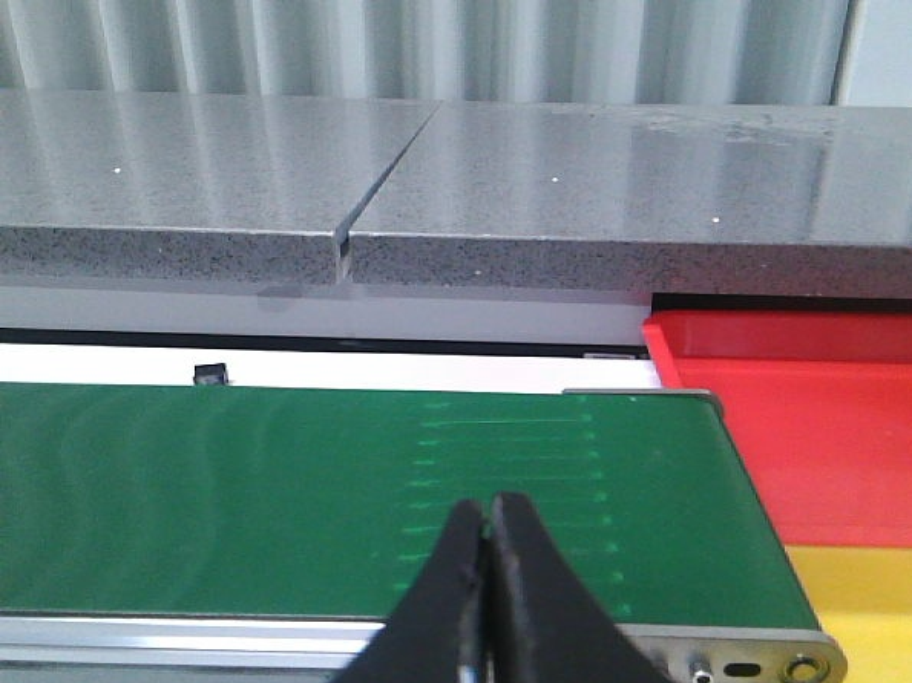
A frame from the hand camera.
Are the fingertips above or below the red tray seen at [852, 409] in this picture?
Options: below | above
below
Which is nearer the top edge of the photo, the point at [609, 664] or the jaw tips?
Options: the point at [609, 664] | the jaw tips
the jaw tips
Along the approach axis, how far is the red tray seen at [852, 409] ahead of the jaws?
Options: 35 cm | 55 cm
35 cm
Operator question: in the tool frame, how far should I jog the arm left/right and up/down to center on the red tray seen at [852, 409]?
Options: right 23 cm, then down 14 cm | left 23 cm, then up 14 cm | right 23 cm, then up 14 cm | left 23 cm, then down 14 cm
right 23 cm, then down 14 cm
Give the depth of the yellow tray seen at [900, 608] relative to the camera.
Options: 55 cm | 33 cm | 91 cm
33 cm
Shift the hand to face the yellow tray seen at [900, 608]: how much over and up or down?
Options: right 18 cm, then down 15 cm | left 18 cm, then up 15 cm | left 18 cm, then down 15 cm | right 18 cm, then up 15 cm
right 18 cm, then down 15 cm
